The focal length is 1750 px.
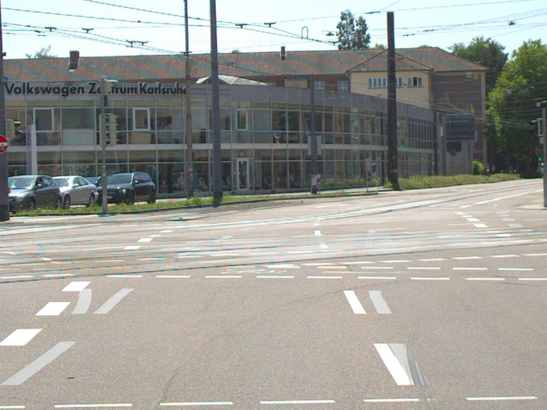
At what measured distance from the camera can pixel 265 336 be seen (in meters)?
16.6

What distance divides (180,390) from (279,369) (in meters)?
1.42

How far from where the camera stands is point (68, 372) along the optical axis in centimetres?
1370

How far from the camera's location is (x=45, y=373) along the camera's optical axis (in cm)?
1360

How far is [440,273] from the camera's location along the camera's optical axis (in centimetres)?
2449

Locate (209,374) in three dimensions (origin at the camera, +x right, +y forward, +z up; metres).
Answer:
(-0.50, 13.56, -1.31)

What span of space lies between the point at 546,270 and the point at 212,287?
224 inches

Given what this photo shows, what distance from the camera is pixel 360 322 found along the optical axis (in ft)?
58.6

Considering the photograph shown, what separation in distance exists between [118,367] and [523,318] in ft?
19.1

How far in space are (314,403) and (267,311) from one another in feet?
23.8

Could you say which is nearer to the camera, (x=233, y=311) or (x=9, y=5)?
(x=233, y=311)

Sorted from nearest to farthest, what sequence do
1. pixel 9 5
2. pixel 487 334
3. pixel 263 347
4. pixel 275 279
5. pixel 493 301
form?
pixel 263 347
pixel 487 334
pixel 493 301
pixel 275 279
pixel 9 5

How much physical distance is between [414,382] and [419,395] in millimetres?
643

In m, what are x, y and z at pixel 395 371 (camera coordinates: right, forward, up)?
(0.95, 13.69, -1.30)

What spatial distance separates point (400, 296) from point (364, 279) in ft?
7.82

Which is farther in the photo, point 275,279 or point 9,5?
point 9,5

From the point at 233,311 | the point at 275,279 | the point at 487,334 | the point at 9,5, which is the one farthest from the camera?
the point at 9,5

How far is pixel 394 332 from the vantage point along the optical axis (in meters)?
16.9

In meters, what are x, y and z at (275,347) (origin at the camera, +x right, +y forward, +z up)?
(0.01, 15.58, -1.26)

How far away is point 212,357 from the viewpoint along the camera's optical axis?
14.7 meters

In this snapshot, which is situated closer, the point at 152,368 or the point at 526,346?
the point at 152,368

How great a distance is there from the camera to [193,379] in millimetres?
13264

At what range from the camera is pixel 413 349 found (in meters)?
15.4
